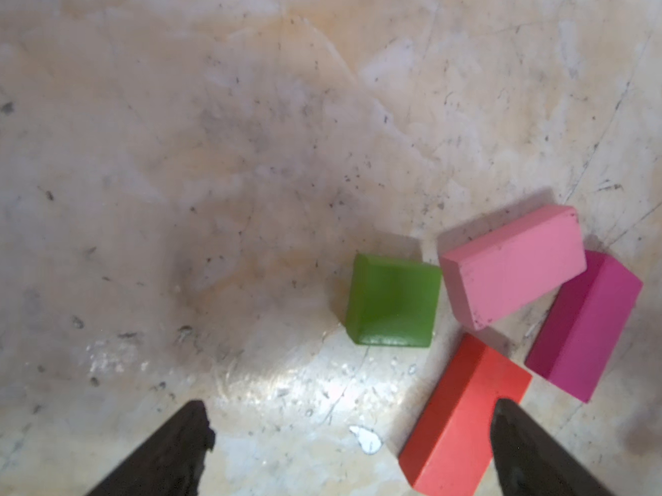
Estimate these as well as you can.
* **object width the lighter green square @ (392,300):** 3.3 cm
